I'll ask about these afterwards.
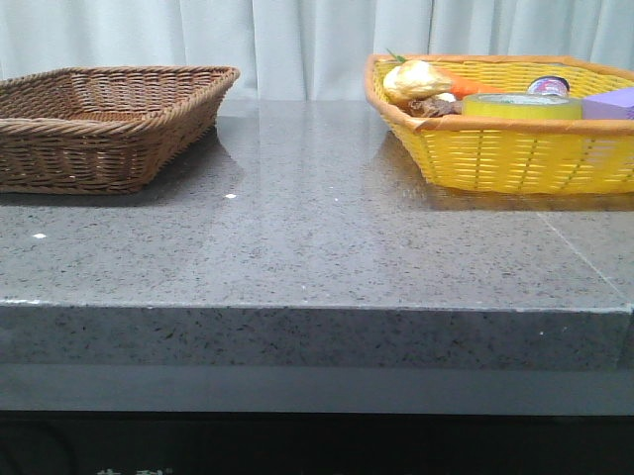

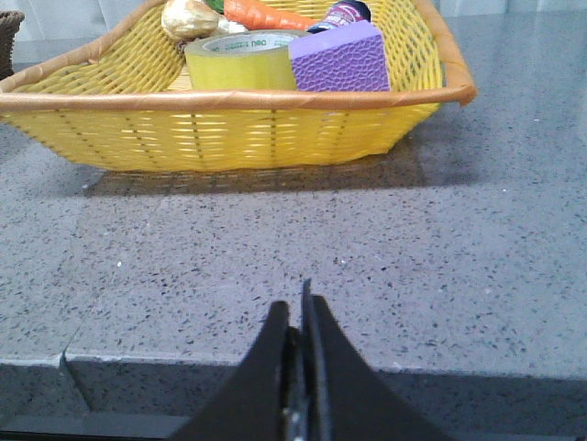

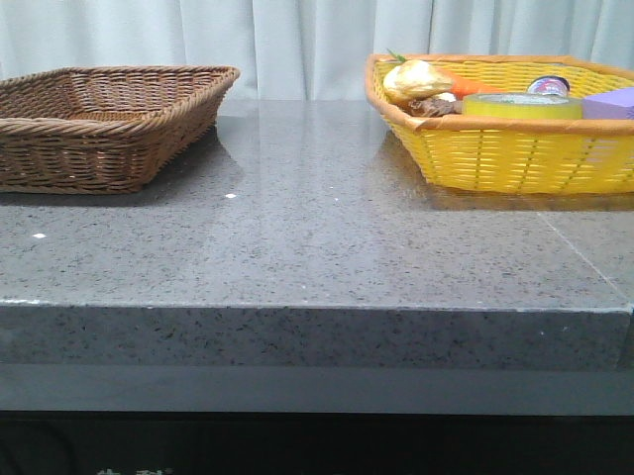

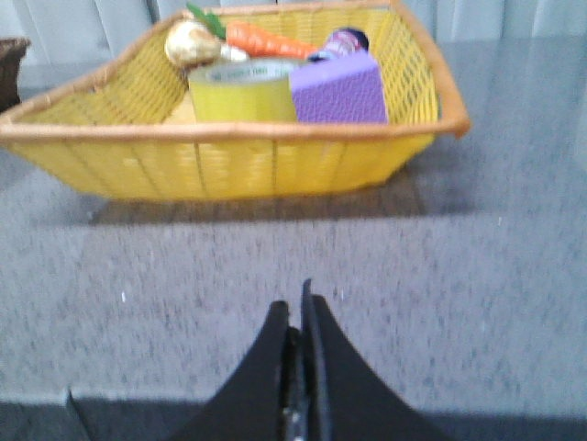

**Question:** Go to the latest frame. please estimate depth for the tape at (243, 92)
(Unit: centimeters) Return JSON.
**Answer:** {"estimate_cm": 34.7}

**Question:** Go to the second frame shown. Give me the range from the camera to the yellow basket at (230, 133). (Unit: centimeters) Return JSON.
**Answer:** {"estimate_cm": 27.6}

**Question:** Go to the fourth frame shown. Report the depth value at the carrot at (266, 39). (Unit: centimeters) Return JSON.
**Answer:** {"estimate_cm": 53.4}

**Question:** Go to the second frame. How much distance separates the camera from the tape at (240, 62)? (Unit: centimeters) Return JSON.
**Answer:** {"estimate_cm": 33.7}

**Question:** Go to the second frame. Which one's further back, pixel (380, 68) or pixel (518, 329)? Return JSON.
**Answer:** {"estimate": "pixel (380, 68)"}

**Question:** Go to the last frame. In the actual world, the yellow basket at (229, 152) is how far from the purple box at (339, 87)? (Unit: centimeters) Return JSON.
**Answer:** {"estimate_cm": 8.4}

